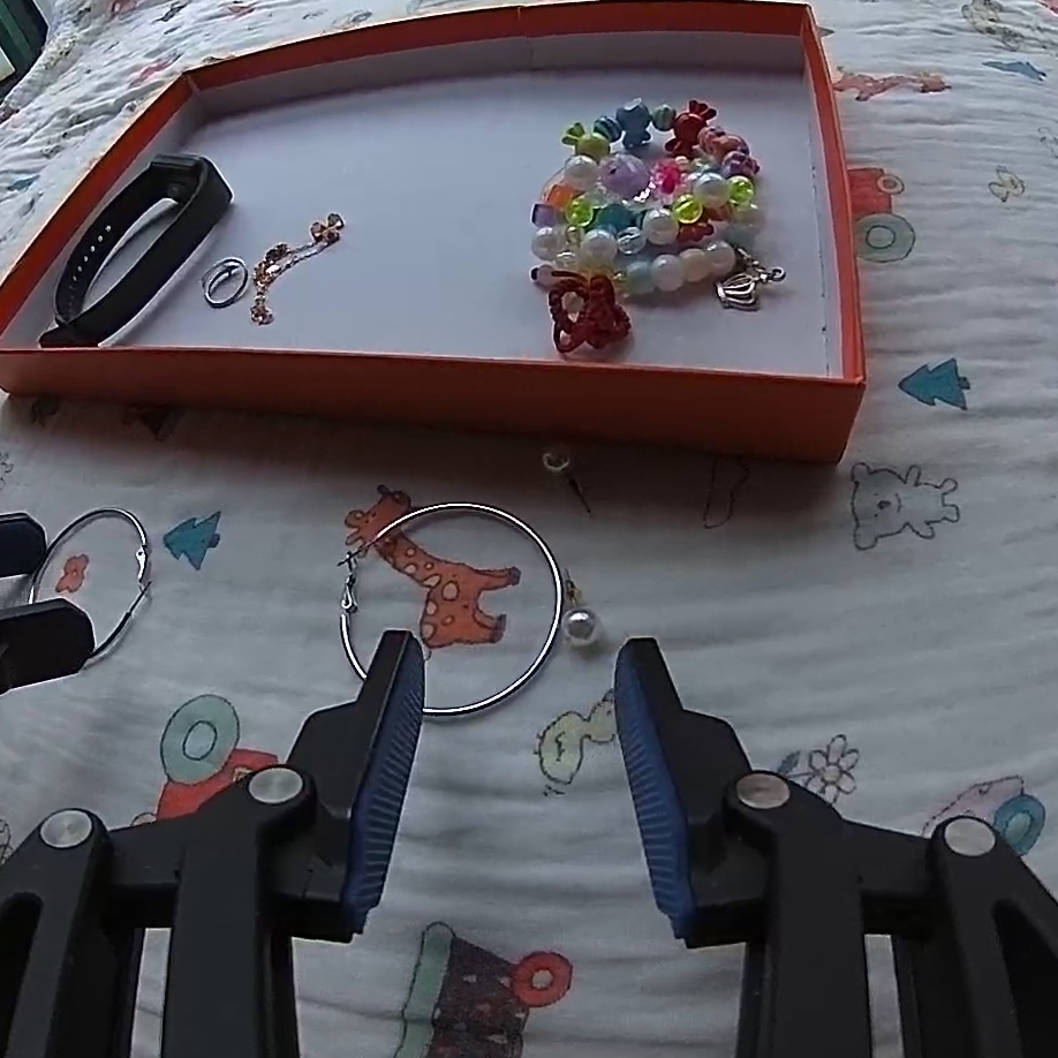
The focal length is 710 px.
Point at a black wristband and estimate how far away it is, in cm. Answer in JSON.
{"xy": [175, 176], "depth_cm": 24.7}
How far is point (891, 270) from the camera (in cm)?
17.2
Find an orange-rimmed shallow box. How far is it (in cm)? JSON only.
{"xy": [425, 129], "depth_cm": 25.3}
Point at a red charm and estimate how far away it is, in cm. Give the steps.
Location: (598, 323)
Opposite edges: (551, 315), (621, 305)
Apparent span = √((621 − 551)² + (315 − 305)²) = 71 px
Physical span ≈ 1.8 cm
Distance = focal length × physical span / apparent span = 710 × 1.8 / 71 = 18.0 cm
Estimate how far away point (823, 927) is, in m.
0.054
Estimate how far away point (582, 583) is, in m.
0.145
